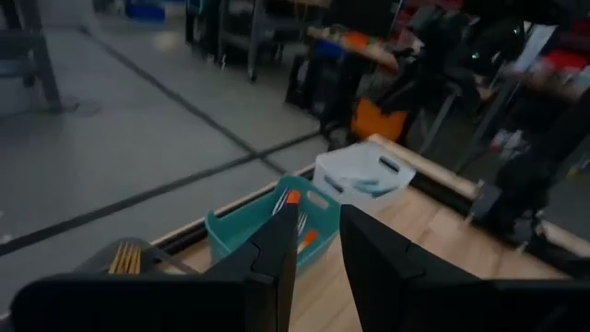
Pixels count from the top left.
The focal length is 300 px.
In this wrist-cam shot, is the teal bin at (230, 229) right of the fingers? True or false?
False.
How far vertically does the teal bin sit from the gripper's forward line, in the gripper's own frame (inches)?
8 inches down.
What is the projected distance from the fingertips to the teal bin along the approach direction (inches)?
Roughly 12 inches.
